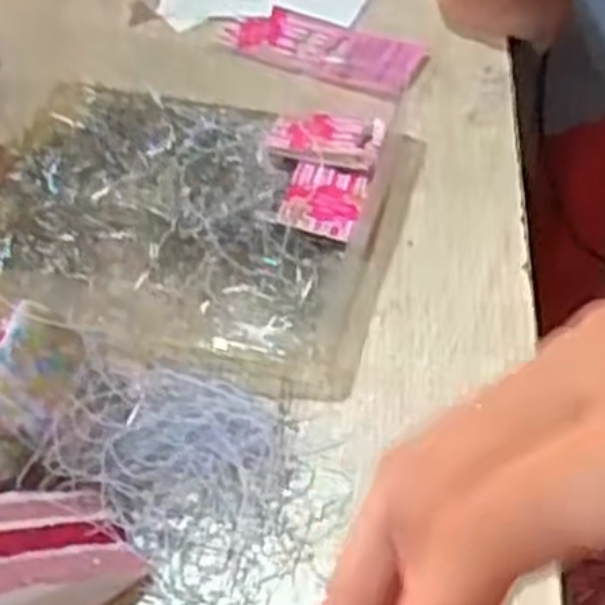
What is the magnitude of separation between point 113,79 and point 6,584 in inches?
12.49

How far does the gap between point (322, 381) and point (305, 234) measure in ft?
0.256

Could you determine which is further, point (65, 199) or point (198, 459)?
point (65, 199)

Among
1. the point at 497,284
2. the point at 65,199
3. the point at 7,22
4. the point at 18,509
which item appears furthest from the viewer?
the point at 7,22

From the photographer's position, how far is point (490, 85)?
0.553m

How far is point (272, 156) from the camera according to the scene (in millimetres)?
521

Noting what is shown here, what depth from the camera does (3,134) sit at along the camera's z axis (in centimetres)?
56.1

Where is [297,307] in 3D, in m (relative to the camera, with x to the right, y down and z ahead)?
(-0.002, 0.003, 0.480)

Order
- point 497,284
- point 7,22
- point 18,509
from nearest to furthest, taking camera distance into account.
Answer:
point 18,509
point 497,284
point 7,22

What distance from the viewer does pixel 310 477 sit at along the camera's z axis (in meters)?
0.428

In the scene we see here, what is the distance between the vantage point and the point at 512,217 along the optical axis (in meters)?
0.504

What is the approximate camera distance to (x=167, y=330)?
48.1cm

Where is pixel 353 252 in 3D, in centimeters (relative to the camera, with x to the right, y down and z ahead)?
(2.5, -2.4, 49.3)

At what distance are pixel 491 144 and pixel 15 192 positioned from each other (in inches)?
9.59

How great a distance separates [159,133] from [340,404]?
19.1cm

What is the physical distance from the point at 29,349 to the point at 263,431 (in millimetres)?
100

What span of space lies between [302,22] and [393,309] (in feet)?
0.688

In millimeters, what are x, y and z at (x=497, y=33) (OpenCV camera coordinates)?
(113, -155, 591)

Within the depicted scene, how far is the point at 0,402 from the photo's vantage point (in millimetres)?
401

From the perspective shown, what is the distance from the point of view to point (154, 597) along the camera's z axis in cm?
39.8

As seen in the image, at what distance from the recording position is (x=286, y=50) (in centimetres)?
60.0

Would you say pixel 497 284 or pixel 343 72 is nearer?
pixel 497 284

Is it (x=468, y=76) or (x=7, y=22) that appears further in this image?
(x=7, y=22)
